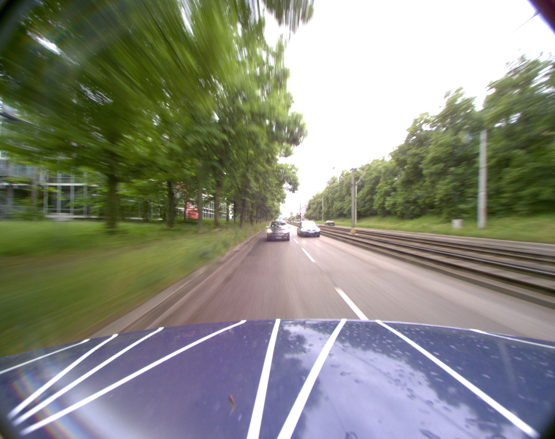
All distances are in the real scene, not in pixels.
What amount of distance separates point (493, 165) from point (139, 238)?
31490 millimetres

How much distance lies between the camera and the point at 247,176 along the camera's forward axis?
15.4 m

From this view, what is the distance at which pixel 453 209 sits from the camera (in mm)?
23845

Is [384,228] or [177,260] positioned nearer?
[177,260]

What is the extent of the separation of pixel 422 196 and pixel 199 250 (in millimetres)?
33524

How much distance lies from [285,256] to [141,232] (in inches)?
492

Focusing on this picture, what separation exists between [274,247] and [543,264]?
10.6 m

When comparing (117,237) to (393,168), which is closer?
(117,237)

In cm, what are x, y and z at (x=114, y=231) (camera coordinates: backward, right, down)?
(-1148, -965, 59)

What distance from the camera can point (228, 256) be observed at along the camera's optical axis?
8471 mm

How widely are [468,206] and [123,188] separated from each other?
35127mm

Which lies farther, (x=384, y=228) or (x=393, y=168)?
(x=393, y=168)

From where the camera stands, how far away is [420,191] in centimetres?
2838

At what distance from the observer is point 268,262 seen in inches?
304

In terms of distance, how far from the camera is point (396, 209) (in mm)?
34670

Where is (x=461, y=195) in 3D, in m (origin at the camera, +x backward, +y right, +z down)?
(-23.79, 22.34, -3.15)

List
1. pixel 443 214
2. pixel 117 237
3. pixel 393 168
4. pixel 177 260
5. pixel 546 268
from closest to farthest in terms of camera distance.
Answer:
pixel 177 260, pixel 546 268, pixel 117 237, pixel 443 214, pixel 393 168

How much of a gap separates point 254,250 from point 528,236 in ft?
67.7

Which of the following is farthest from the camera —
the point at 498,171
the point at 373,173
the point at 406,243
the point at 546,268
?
the point at 373,173

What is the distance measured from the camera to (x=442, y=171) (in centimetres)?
2528

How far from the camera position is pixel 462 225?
2087 cm

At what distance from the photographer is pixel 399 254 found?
8619mm

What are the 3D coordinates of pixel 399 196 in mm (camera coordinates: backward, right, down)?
(-34875, 21698, -4411)
